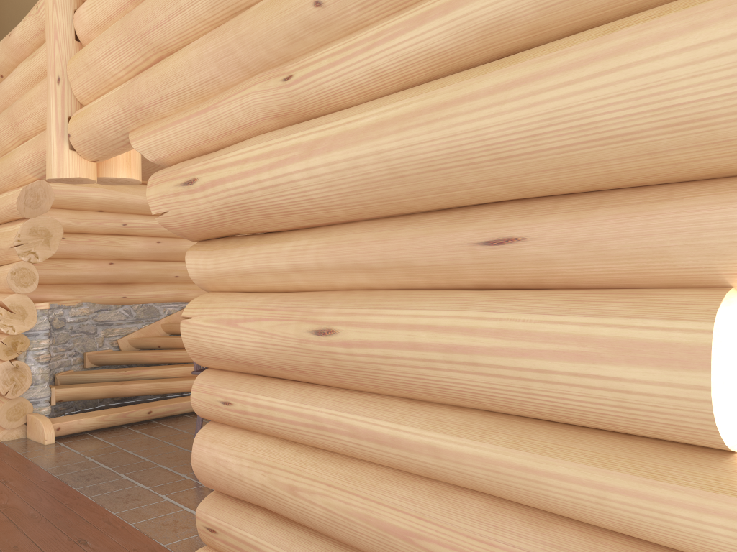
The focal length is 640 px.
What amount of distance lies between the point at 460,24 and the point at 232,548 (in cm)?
283

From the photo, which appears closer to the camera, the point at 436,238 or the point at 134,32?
the point at 436,238

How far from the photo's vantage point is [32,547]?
4114 mm

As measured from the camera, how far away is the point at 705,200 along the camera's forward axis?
69.8 inches

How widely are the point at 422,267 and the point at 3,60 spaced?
21.5ft

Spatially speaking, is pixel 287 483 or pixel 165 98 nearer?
pixel 287 483

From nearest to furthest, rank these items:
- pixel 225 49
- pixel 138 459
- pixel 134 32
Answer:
pixel 225 49 < pixel 134 32 < pixel 138 459

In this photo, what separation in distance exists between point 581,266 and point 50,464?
18.8ft

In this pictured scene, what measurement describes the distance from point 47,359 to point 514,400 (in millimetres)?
6732

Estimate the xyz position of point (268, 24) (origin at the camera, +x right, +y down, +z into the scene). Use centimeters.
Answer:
(-49, -124, 314)

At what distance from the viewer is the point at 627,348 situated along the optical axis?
1806 millimetres

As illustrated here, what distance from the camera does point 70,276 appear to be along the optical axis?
863 centimetres

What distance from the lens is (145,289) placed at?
939cm

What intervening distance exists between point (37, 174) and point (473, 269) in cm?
538

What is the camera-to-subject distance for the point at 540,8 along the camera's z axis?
2091 millimetres

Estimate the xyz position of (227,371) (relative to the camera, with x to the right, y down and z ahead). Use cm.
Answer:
(-81, 55, 366)

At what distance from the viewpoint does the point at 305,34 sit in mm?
3004

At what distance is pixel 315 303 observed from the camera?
2940 millimetres

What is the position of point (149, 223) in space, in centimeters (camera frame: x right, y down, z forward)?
(-323, -78, 941)

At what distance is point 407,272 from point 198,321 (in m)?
1.52

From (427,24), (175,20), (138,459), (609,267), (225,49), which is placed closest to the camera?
(609,267)

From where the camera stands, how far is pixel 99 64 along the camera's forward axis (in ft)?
15.9
